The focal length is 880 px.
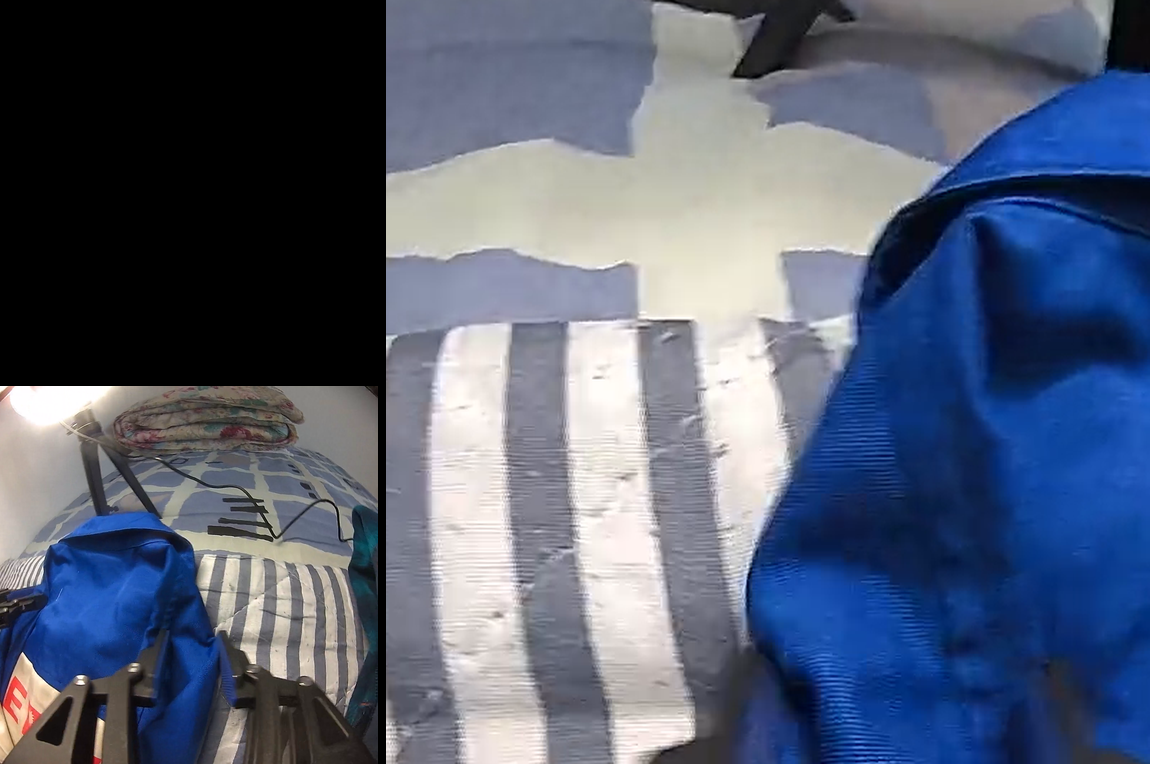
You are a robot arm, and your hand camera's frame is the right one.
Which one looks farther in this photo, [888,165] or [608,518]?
[888,165]

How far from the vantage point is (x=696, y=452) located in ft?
0.432

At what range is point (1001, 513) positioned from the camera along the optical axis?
4.42 inches

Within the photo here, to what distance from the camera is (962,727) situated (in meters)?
0.103

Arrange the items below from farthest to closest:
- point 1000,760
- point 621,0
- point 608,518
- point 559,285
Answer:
1. point 621,0
2. point 559,285
3. point 608,518
4. point 1000,760

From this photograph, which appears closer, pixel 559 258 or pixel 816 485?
pixel 816 485

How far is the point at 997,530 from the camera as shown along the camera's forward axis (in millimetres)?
112

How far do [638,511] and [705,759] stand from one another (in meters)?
0.042

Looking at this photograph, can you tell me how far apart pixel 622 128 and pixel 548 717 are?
13.0 centimetres

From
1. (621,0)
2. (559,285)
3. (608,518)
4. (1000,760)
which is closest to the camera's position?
(1000,760)

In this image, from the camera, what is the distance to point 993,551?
0.367 ft

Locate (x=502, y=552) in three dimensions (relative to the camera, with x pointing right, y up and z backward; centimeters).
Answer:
(-3.8, -2.3, -12.0)

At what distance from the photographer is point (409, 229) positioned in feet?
0.548

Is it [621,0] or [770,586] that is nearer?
[770,586]

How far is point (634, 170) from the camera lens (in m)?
0.180

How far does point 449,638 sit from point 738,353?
63 mm

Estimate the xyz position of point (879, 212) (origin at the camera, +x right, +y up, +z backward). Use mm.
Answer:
(21, 34, -173)

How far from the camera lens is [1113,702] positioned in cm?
10.6

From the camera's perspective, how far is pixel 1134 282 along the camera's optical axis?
0.124 metres

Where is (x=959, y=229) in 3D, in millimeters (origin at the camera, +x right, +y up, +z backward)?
(27, 22, -124)

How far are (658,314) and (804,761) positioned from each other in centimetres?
8.2

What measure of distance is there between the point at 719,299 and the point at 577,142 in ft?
0.198
